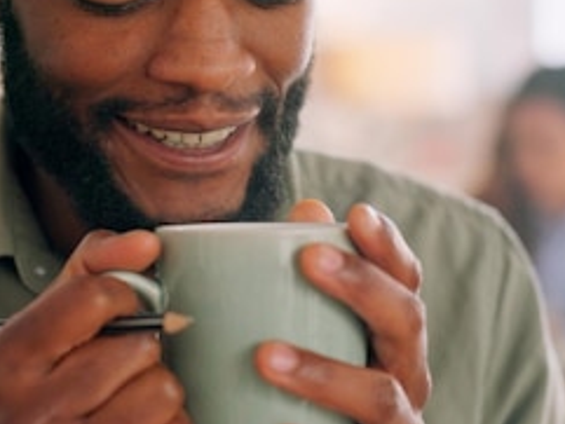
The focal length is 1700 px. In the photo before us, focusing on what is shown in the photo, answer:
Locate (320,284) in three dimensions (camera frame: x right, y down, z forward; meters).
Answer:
(0.02, 0.03, 0.73)

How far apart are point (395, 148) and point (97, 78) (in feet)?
18.6

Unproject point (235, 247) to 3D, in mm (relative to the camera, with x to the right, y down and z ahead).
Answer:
(-20, 15, 732)

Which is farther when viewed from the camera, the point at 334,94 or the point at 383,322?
the point at 334,94

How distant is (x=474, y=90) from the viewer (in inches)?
263

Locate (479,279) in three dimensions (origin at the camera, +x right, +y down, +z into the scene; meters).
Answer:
(0.13, 0.04, 1.12)

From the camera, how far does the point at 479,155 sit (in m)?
6.39

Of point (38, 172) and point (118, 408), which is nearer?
point (118, 408)

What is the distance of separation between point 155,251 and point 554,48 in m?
6.00

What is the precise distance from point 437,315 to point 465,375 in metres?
0.04

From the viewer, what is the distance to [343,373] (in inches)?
29.2

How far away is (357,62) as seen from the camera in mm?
6324

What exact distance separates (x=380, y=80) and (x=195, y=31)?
544 centimetres

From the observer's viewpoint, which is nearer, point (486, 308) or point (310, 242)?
point (310, 242)

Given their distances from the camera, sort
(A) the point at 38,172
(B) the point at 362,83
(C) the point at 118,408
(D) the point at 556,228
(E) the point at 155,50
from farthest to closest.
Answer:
(B) the point at 362,83 > (D) the point at 556,228 > (A) the point at 38,172 > (E) the point at 155,50 > (C) the point at 118,408

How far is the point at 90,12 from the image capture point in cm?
91

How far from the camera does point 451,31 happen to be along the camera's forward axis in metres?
6.77

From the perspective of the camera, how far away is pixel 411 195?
1.17 metres

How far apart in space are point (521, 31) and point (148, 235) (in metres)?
6.00

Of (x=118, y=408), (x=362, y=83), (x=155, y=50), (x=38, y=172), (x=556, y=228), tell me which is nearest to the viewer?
(x=118, y=408)

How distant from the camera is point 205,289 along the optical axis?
0.74 metres

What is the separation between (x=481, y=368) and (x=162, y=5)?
1.16 ft

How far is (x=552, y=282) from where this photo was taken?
13.8ft
